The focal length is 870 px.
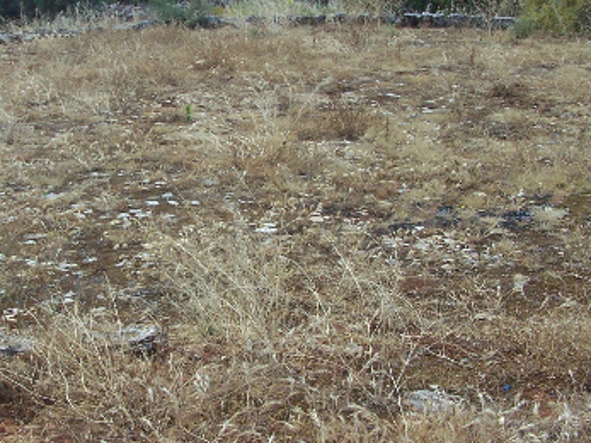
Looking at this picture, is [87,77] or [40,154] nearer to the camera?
[40,154]

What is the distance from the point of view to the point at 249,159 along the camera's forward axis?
6.47 metres

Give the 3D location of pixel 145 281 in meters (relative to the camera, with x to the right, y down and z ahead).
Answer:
(-0.79, 0.32, 4.52)

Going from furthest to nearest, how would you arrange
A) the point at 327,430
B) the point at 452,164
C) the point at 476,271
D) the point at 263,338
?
1. the point at 452,164
2. the point at 476,271
3. the point at 263,338
4. the point at 327,430

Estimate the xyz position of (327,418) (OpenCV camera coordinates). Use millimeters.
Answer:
(107, 692, 3137)

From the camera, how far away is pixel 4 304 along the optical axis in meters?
4.23

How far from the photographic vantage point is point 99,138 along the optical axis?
7256 mm

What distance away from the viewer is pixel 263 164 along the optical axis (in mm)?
6394

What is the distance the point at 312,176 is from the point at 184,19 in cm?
733

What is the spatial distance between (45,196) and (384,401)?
339 centimetres

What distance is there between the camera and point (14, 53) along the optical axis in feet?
37.0

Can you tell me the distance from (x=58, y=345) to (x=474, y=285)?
2.07m

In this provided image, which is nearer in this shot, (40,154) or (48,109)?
(40,154)

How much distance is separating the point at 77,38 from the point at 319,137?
6.24m

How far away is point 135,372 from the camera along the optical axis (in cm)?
337

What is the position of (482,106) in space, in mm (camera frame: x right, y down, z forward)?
(1663, -1040, 8100)

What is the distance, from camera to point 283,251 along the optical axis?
4.83 meters

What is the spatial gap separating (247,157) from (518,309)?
284cm

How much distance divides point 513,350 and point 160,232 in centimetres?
224

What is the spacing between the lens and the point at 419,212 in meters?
5.49

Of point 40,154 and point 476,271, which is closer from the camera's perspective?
point 476,271

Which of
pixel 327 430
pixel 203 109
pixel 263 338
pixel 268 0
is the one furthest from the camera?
pixel 268 0

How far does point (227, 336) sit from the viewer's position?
11.9 feet
